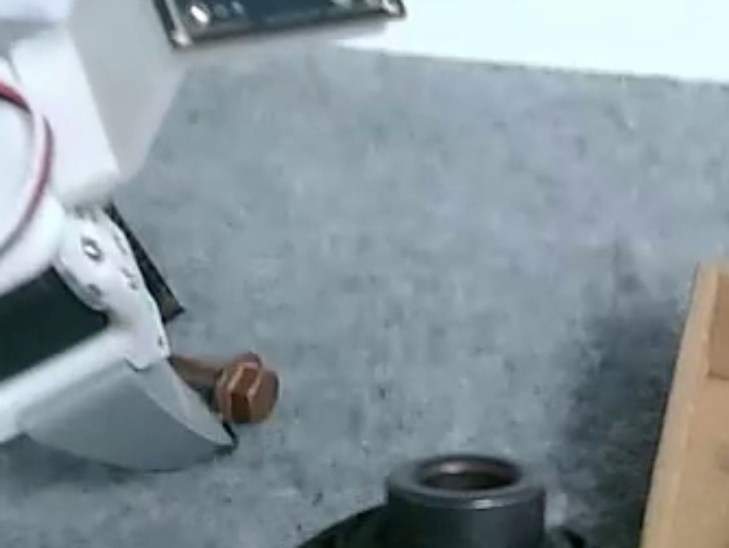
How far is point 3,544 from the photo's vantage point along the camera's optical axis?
0.772 feet

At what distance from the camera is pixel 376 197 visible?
355 mm

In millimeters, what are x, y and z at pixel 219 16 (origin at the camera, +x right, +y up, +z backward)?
(-22, 40, -163)

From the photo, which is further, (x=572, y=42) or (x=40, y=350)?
(x=572, y=42)

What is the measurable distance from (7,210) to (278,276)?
139mm

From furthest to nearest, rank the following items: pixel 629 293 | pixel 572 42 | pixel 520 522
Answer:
pixel 572 42 → pixel 629 293 → pixel 520 522

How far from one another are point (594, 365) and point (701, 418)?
3.6 cm

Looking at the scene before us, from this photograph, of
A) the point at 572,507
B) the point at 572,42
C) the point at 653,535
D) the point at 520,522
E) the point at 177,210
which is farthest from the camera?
the point at 572,42

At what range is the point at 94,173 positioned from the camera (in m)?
0.188

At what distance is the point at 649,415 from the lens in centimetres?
26.7

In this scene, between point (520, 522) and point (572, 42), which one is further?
point (572, 42)

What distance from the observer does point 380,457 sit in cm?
25.6

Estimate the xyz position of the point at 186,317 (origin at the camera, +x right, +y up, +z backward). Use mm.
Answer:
(-51, -13, -301)

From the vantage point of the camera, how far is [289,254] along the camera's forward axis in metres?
0.327

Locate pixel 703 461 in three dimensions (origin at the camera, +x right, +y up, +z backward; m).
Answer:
(0.089, -0.049, -0.248)

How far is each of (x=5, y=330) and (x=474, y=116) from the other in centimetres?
24.8

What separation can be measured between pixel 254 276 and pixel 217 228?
0.097ft

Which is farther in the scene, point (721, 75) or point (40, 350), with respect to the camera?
point (721, 75)

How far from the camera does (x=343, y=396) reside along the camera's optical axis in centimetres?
27.4

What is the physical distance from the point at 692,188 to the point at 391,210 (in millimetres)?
116

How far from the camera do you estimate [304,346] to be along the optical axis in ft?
0.954

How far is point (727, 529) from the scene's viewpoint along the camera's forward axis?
0.756 ft

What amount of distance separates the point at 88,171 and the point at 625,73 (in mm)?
309
